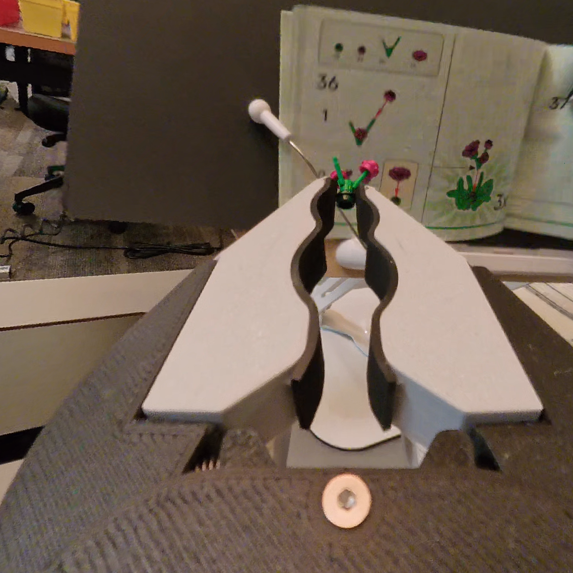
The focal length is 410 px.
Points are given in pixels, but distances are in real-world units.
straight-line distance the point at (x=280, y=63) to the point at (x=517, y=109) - 5 inches
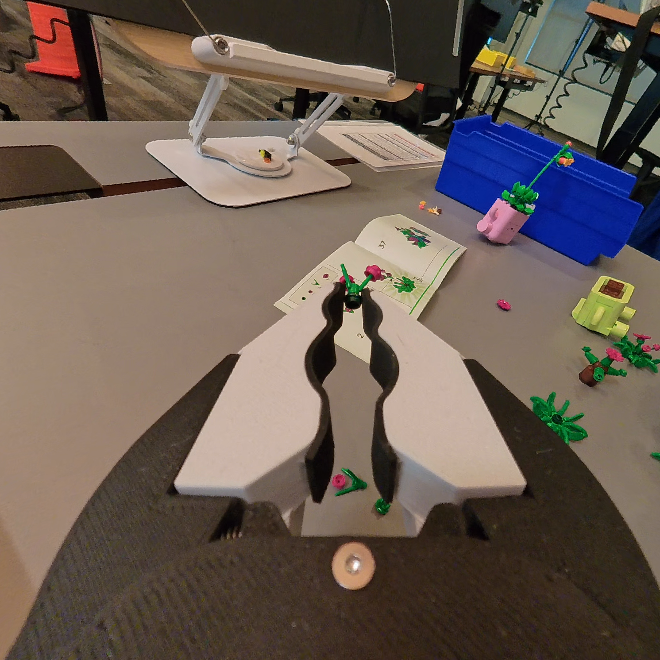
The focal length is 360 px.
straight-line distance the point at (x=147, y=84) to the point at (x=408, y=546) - 132 inches
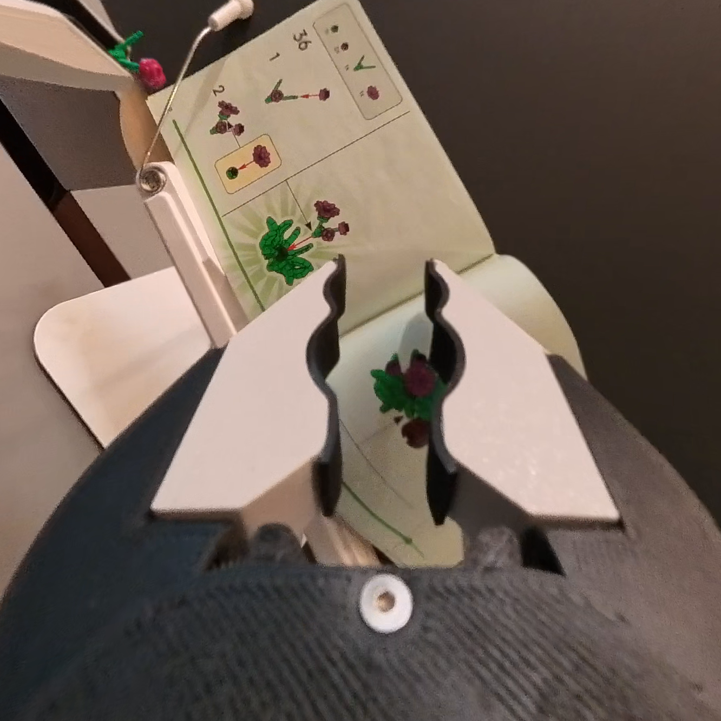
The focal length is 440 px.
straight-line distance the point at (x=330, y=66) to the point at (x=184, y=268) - 4 inches
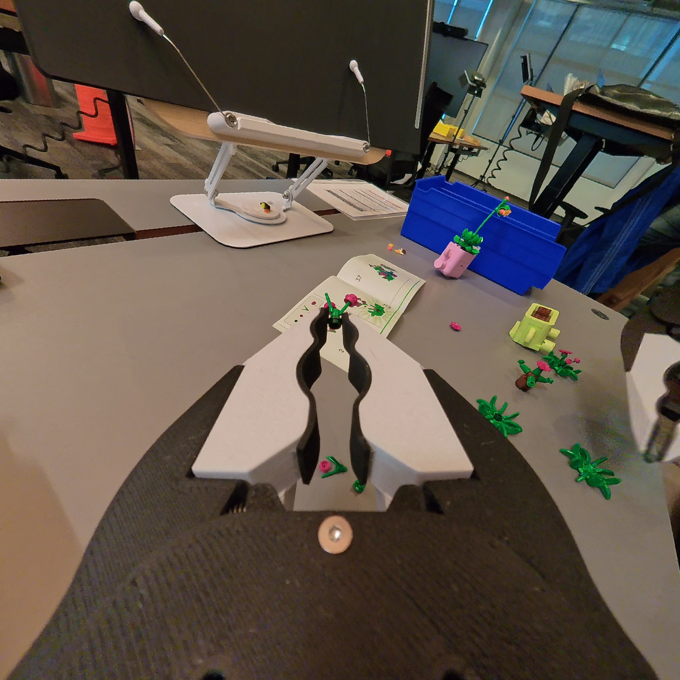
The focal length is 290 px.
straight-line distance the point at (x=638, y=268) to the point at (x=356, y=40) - 95 inches
